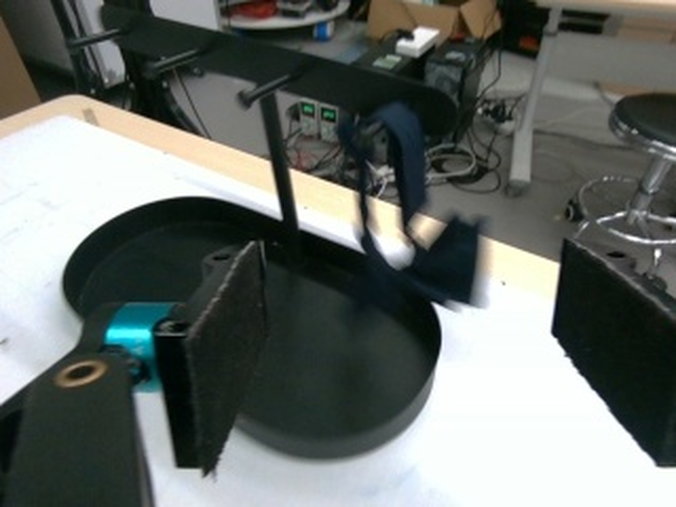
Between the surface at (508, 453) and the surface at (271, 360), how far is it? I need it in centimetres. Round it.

Approximately 17 centimetres.

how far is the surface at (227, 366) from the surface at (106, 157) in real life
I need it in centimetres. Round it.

Approximately 52 centimetres.

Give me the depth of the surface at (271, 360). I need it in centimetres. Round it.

Approximately 33 centimetres.

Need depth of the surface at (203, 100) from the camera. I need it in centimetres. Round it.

Approximately 226 centimetres.

